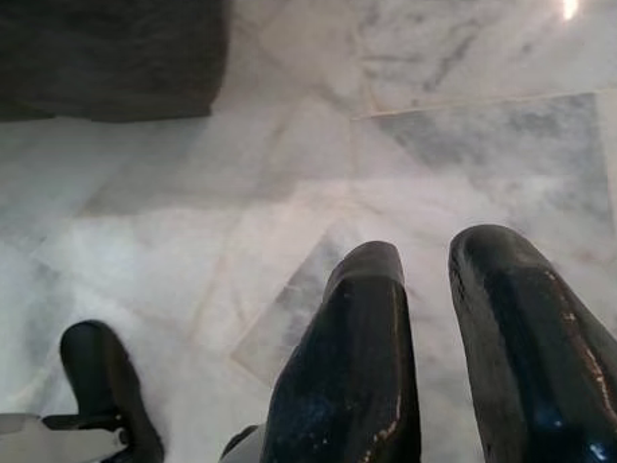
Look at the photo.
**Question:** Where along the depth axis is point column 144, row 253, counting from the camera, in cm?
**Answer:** 63.9 centimetres

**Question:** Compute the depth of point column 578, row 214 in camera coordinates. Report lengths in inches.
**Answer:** 24.9 inches

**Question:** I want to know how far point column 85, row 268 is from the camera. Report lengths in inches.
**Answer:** 25.1 inches

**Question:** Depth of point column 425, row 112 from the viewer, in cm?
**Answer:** 64.9 centimetres

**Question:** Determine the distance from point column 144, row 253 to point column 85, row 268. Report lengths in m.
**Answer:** 0.068 metres

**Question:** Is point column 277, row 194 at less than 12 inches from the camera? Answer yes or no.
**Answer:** no

